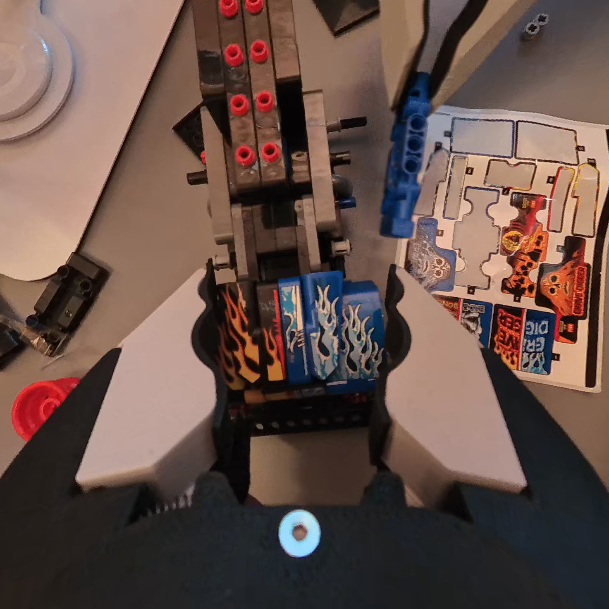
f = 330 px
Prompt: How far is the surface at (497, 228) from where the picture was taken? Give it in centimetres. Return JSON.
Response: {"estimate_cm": 18.0}

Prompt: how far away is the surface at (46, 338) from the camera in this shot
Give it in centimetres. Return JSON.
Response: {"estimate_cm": 18.2}

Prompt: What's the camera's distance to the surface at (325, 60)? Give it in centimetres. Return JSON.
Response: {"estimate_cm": 19.6}

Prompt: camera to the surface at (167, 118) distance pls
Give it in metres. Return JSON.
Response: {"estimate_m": 0.199}

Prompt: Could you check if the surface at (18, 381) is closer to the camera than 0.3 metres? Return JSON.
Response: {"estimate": true}

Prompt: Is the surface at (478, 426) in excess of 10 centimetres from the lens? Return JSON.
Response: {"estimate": false}

